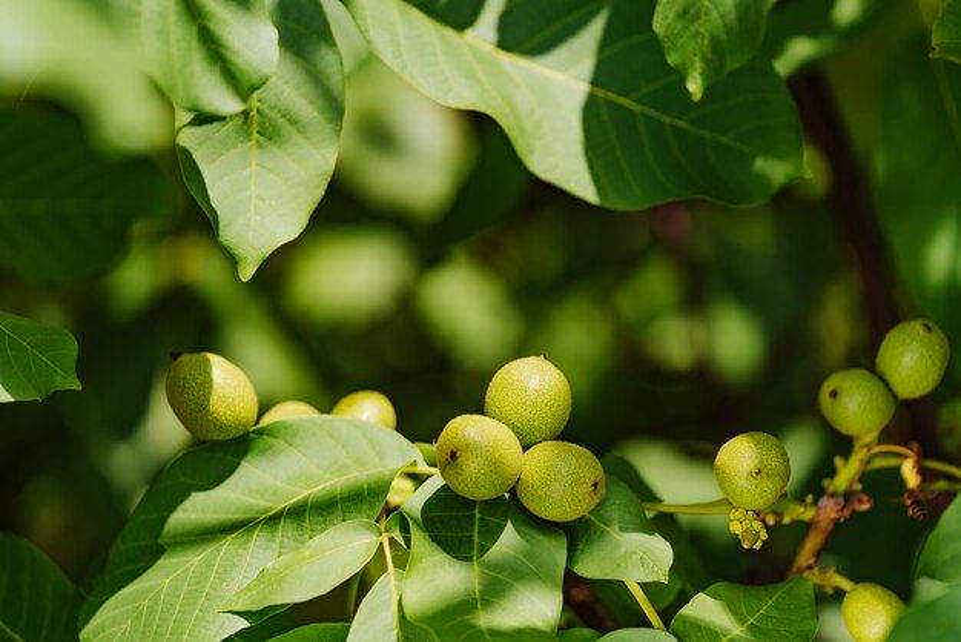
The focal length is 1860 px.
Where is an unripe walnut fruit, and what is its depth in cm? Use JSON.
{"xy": [855, 401], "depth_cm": 79.2}
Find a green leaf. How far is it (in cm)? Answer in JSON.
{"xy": [310, 567], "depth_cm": 73.3}
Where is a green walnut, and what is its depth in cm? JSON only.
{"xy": [211, 395], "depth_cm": 77.4}
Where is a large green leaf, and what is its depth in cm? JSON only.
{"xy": [617, 541], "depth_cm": 74.1}
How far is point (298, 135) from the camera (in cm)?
76.9
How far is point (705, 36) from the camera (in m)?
0.76
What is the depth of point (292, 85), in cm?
77.2
